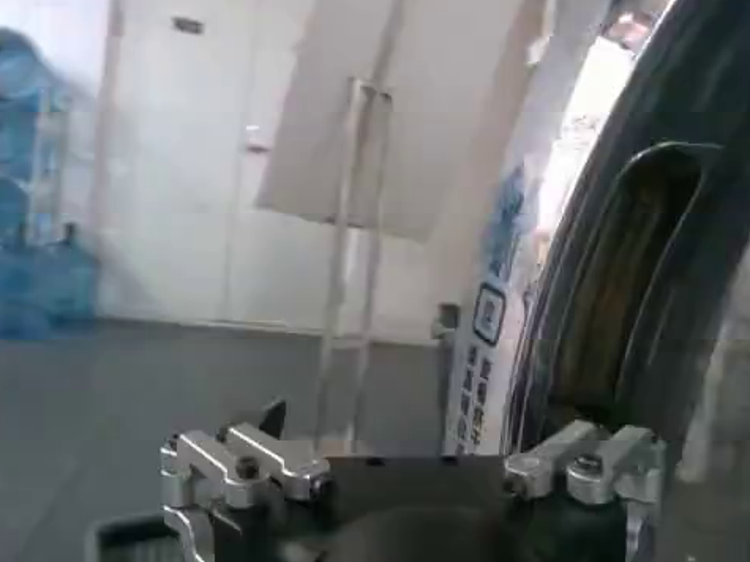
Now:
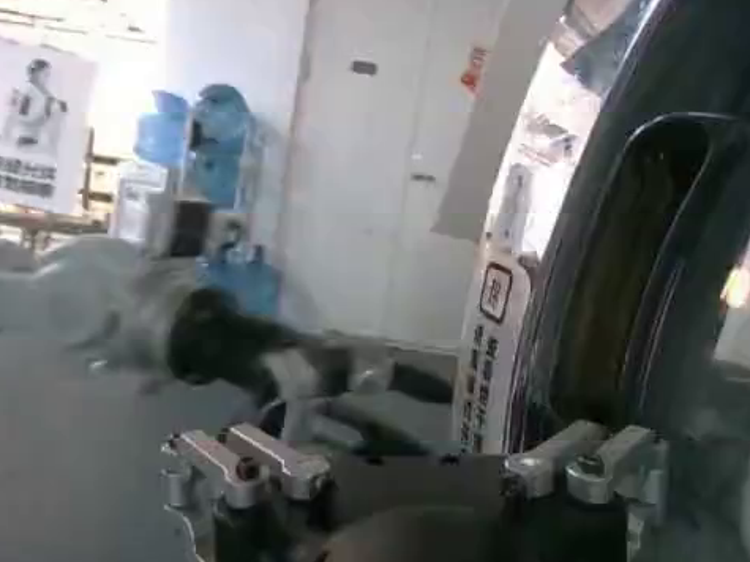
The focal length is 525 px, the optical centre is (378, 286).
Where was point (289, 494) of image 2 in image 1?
on the gripper
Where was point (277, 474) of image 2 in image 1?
on the gripper
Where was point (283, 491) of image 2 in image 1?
on the gripper
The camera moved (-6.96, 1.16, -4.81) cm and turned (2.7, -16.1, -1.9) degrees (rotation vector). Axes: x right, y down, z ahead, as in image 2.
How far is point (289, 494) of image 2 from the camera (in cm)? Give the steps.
In image 1: it moves with the camera, so can't triangulate
Depth ≈ 13.2 cm
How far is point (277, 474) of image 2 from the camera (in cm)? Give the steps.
In image 1: it moves with the camera, so can't triangulate
Depth ≈ 13.5 cm
